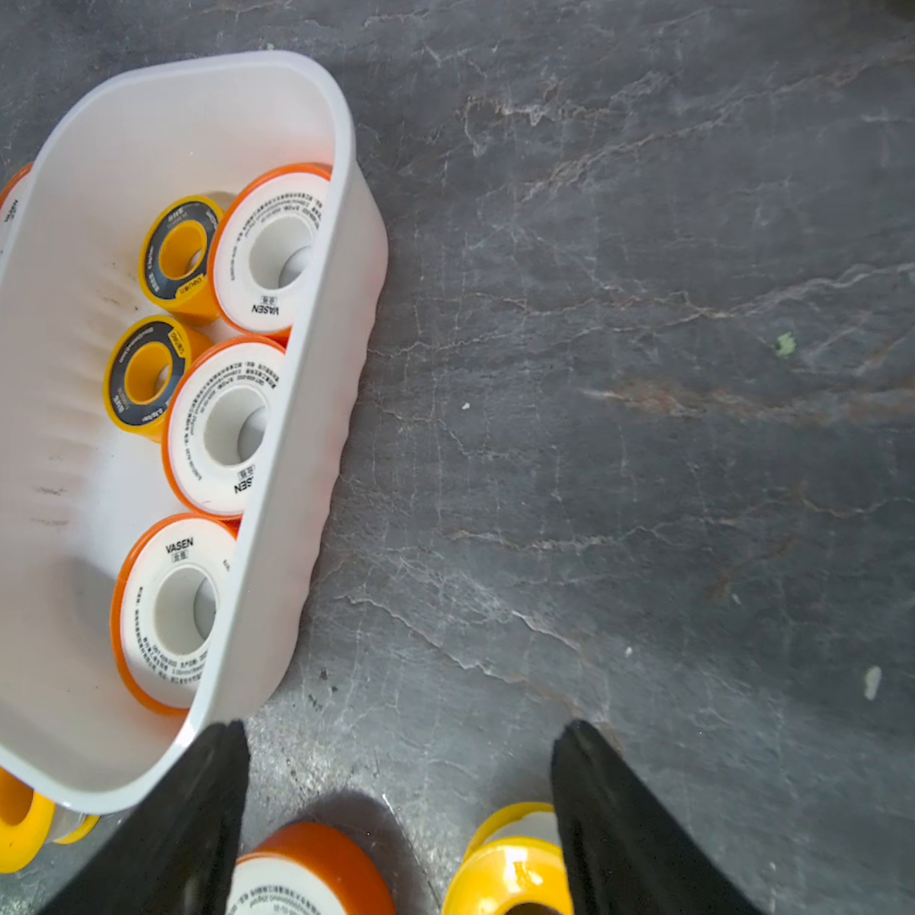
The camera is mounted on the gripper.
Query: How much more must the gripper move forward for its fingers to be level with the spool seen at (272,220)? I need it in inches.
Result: 6.9 in.
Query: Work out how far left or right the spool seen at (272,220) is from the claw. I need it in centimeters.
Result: Left 5.5 cm.
